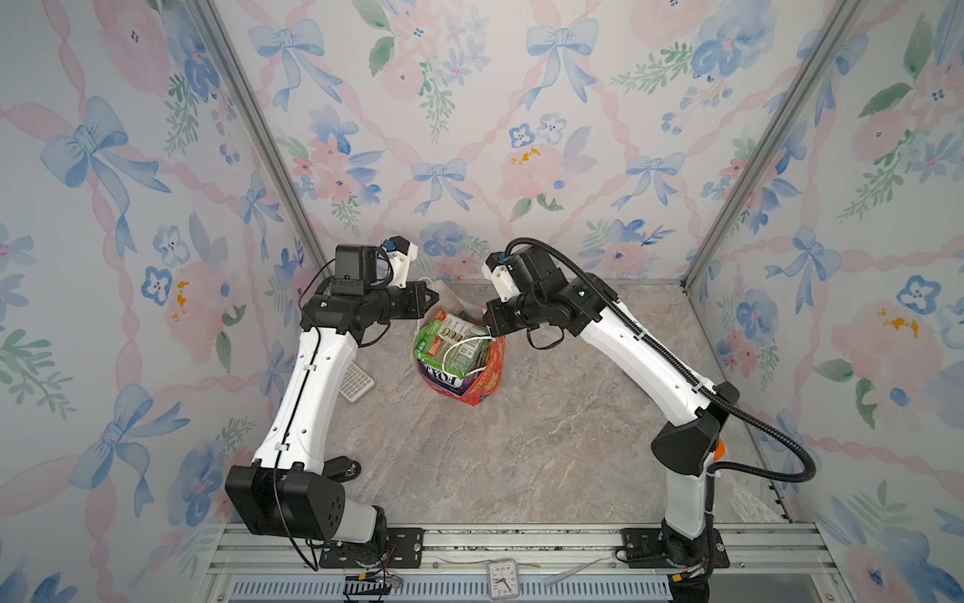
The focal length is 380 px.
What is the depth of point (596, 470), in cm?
86.0
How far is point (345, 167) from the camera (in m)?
0.961
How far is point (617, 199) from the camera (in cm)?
104.8
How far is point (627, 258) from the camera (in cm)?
120.0
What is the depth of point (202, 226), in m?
0.704
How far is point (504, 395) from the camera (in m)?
0.976
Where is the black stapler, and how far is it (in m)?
(342, 469), 0.806 m
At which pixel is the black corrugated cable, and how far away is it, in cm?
(611, 290), 53.5 cm
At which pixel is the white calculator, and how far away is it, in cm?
(356, 383), 98.2 cm
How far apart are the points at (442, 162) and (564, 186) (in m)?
0.333
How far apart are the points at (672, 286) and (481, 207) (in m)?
0.681
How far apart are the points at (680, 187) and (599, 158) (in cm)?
24.8
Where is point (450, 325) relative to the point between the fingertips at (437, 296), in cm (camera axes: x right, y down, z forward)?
2.3, 6.0, 3.6
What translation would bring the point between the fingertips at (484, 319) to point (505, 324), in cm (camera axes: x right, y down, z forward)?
3.8, 0.9, -9.5
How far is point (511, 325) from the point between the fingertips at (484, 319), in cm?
10.7
